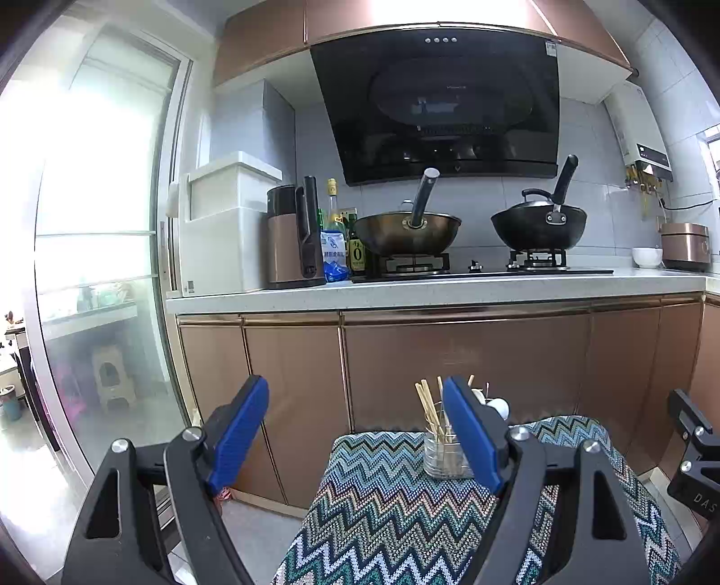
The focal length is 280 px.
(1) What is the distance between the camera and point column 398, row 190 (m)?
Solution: 1.059 m
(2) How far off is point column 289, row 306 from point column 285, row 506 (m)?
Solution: 0.725 m
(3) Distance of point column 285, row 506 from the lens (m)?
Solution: 0.749 m
